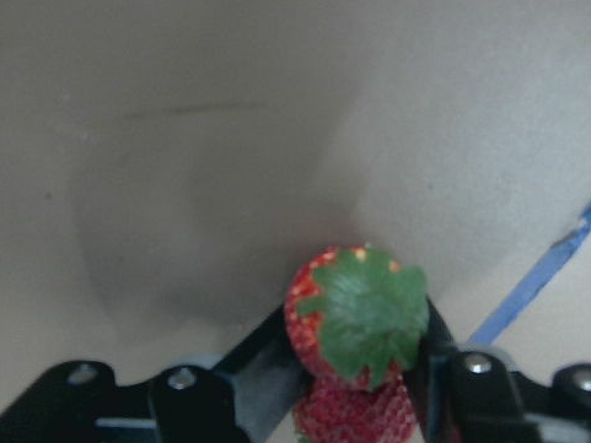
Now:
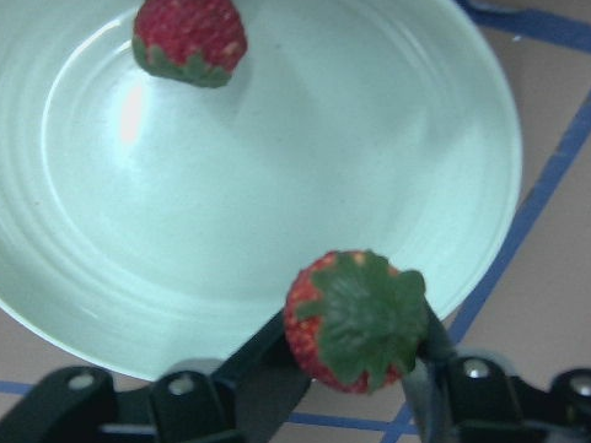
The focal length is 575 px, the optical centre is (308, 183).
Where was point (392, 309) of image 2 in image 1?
moved
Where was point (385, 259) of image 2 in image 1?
moved
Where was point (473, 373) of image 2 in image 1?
on the gripper
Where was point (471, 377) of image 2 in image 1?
on the gripper
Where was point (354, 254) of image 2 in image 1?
moved
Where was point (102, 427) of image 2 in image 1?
on the gripper
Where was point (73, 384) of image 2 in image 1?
on the gripper
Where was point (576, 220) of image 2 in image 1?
out of view
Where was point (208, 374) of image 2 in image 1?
on the gripper
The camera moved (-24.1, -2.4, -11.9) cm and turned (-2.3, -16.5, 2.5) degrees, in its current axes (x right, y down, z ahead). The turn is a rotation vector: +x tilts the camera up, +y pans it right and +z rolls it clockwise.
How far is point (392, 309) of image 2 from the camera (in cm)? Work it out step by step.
Same point in image 1: it moved, so can't triangulate
Depth by eye ≈ 12.4 cm
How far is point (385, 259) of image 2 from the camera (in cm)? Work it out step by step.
Same point in image 1: it moved, so can't triangulate
Depth by eye ≈ 13.6 cm
